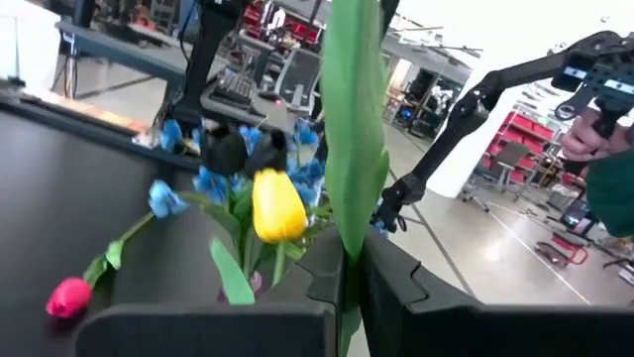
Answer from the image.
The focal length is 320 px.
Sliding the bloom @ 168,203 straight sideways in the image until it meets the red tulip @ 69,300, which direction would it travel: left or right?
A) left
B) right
A) left
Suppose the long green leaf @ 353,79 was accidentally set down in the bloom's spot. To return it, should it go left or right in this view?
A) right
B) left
A) right
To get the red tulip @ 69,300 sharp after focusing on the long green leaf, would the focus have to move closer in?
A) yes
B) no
B) no
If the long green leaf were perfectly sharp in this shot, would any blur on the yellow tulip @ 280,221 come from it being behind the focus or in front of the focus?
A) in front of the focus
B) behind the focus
B) behind the focus
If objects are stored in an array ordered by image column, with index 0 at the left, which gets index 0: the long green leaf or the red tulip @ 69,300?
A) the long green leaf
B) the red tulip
B) the red tulip
